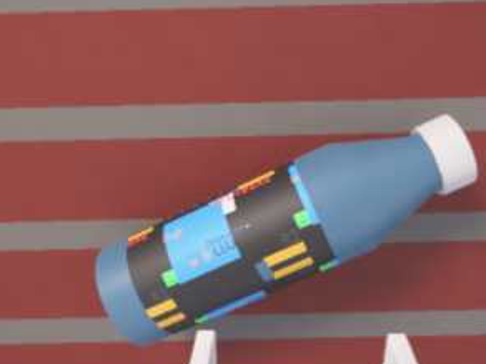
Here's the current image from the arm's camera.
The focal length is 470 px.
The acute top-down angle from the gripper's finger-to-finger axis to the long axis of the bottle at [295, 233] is 26°.
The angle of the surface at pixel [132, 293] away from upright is 71°.
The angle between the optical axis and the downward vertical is 14°.
